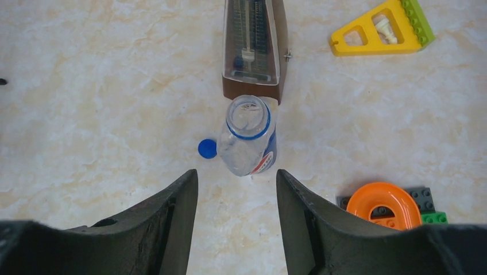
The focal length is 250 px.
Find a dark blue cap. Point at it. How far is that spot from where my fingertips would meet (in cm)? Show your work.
Where the fingertips would meet: at (237, 173), depth ≈ 14.9 cm
Dark blue cap: at (207, 147), depth ≈ 38.2 cm
Forward = object depth − fingertip depth = 38.2 − 14.9 = 23.3 cm
Right of the fingertips ≈ -5.2 cm
Down from the fingertips ≈ -0.8 cm
Straight-line distance = √(forward² + right² + down²) = √(23.3² + (-5.2)² + (-0.8)²) = 23.9 cm
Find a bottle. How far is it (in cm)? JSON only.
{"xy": [246, 143], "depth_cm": 19.3}
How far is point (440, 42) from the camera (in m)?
0.39
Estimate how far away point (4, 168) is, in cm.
41.4
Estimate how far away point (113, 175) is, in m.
0.40
